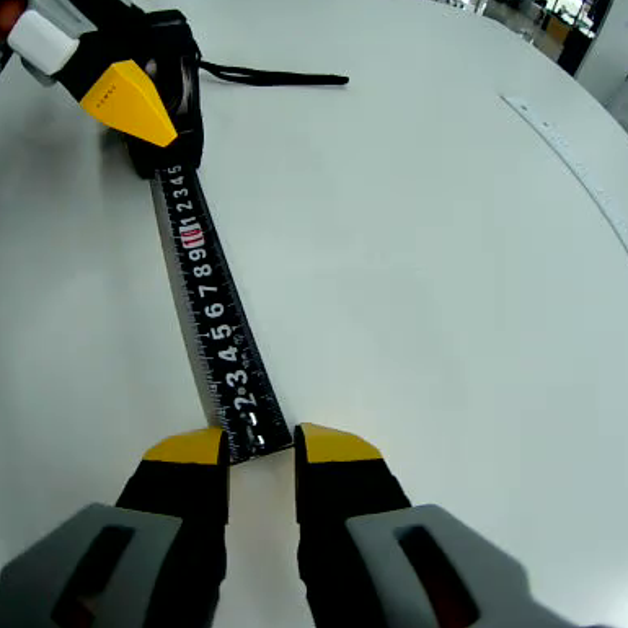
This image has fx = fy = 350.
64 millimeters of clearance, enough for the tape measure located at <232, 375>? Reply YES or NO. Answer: YES.
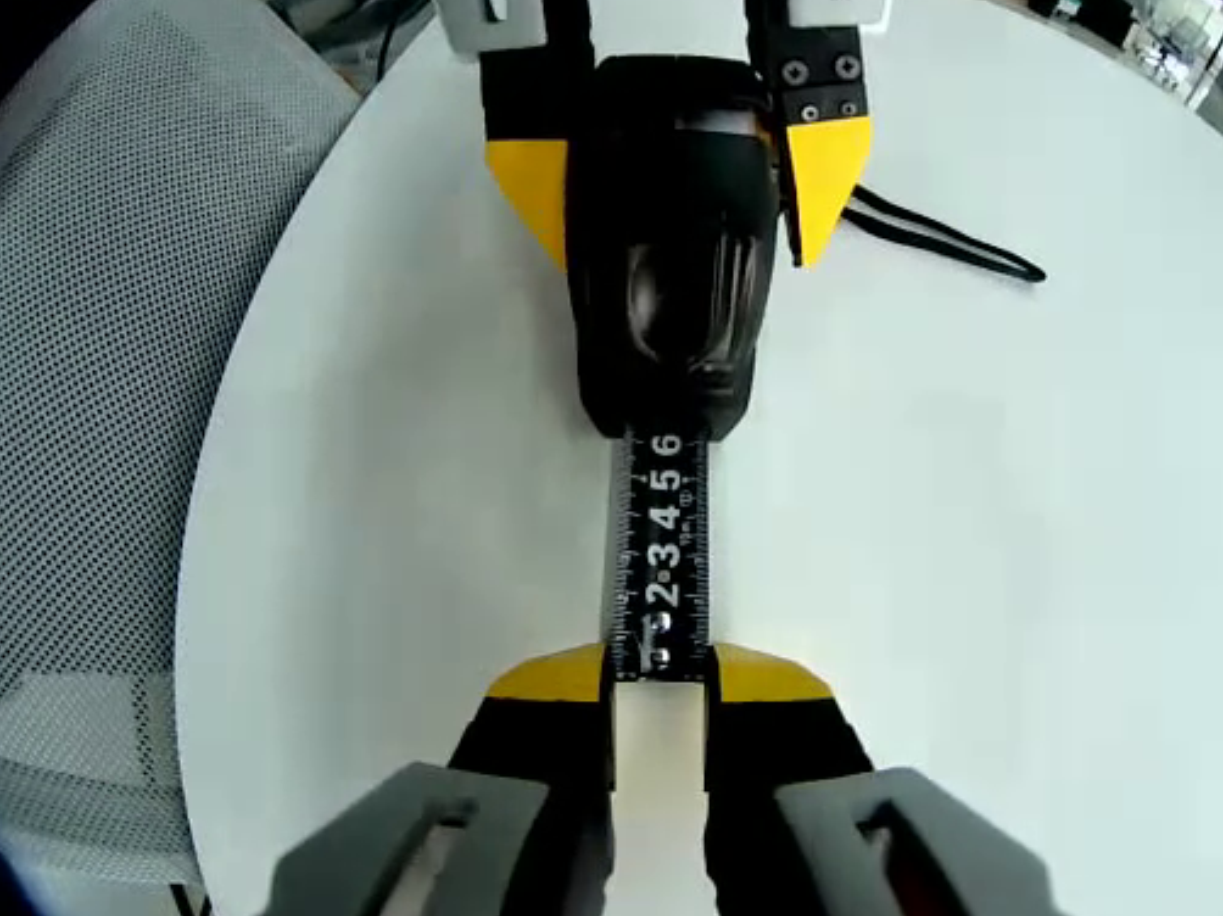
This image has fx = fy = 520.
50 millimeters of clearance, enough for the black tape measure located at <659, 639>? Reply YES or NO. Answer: YES.
